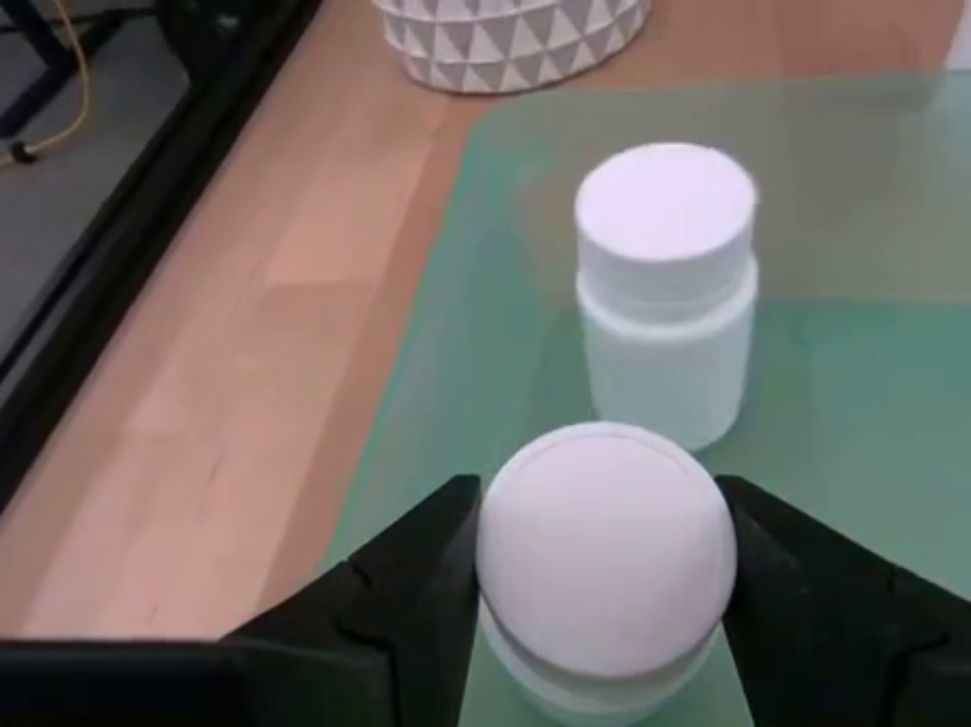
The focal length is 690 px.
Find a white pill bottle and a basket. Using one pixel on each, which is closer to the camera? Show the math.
White pill bottle: at (668, 273), depth ≈ 13.3 cm
Basket: at (479, 45), depth ≈ 27.8 cm
Depths: 13.3 < 27.8
Closer to the camera: white pill bottle
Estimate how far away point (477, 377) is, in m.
0.209
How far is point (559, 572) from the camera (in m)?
0.092
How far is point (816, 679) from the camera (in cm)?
7.1
